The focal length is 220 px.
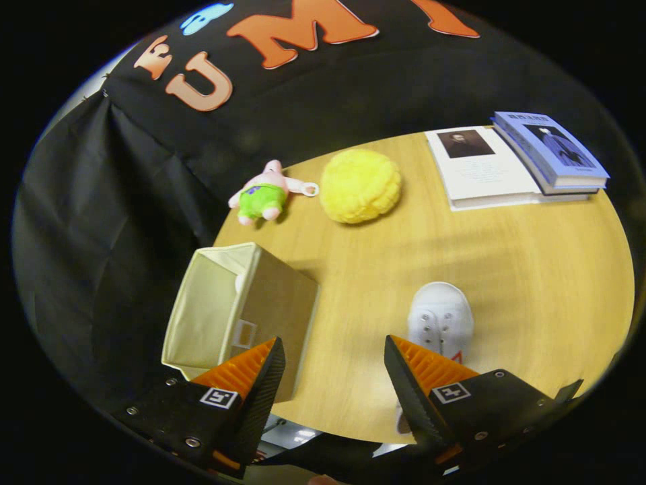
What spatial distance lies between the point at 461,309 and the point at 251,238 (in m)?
0.573

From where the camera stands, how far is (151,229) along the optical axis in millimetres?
810

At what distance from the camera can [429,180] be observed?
1.339ft

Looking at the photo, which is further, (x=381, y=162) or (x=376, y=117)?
(x=376, y=117)

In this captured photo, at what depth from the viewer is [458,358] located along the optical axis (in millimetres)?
194

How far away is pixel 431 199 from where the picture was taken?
38.3cm

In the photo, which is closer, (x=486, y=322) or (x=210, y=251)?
(x=486, y=322)

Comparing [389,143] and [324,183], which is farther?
[389,143]

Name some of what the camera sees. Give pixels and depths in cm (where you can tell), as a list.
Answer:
- pink-and-green plush toy [262, 195]: 55.6 cm
- beige fabric storage box [238, 310]: 24.7 cm
- round wooden table [534, 283]
- white sneaker [440, 320]: 23.4 cm
- yellow knitted cushion [361, 185]: 36.4 cm

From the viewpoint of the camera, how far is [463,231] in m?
0.318

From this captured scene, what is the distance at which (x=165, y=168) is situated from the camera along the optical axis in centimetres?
85.7

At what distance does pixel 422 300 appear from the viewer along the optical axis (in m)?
0.263

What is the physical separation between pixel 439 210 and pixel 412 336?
0.258 meters

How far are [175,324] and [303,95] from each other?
0.772 m

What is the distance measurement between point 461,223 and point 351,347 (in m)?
0.302

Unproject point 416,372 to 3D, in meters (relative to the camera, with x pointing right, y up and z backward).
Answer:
(0.045, -0.073, -0.083)

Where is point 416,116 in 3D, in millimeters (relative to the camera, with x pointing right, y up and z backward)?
(271, 434, -509)

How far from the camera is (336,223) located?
1.583ft
